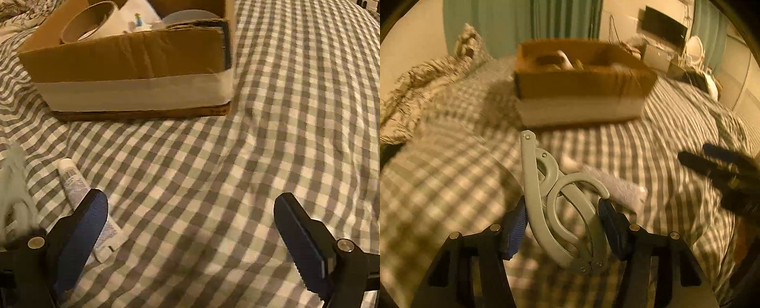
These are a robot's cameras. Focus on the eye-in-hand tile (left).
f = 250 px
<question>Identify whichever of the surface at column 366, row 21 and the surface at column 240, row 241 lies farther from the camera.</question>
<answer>surface at column 366, row 21</answer>
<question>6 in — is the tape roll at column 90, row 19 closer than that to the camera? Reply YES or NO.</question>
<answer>NO.</answer>
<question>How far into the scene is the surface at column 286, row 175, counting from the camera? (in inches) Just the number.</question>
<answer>7.4</answer>
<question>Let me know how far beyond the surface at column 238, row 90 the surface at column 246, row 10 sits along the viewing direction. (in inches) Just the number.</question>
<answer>4.1</answer>
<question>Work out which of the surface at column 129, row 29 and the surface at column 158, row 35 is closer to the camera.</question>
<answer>surface at column 158, row 35</answer>
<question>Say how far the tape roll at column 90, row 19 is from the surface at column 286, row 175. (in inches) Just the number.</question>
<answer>13.0</answer>
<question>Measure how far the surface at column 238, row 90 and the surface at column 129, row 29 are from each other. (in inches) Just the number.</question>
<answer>5.9</answer>
